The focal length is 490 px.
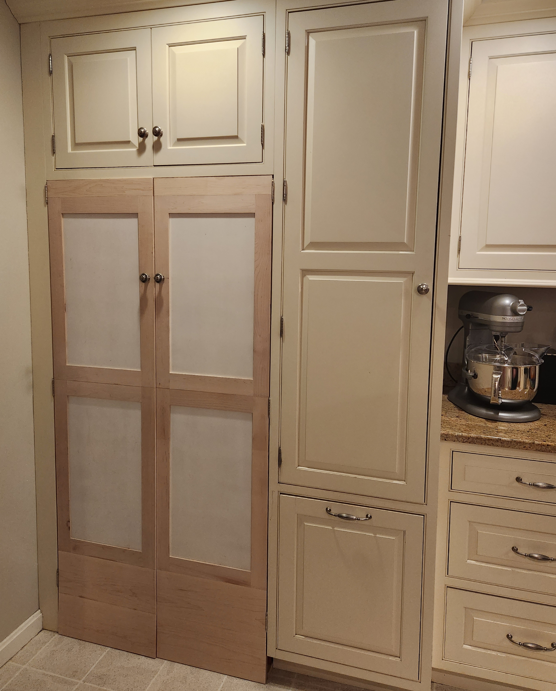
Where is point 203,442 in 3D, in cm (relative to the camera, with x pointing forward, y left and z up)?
(174, 27, -34)

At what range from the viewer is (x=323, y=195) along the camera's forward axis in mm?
1530

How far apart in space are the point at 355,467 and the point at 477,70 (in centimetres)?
143

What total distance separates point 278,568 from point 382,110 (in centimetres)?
153

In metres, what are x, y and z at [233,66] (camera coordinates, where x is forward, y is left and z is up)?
(1.55, 0.14, 0.88)

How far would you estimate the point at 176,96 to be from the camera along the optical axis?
162 centimetres

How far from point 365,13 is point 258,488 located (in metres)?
1.52

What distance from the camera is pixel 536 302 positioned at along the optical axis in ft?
6.68

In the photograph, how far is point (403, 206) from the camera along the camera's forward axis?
1.47m

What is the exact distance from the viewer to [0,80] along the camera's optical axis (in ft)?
5.52

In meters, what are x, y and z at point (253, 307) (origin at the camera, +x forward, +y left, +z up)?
(1.64, 0.08, 0.13)

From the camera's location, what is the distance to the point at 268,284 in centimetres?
161

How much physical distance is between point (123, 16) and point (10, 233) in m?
0.83

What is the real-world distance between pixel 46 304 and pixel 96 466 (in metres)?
0.64

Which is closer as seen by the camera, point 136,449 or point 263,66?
point 263,66

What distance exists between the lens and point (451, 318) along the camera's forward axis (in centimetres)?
216

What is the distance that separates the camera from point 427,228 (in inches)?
57.5

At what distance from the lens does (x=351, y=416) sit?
5.20 feet

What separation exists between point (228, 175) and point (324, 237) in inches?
15.1

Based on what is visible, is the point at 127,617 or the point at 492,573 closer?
the point at 492,573

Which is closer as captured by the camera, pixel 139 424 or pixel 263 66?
pixel 263 66
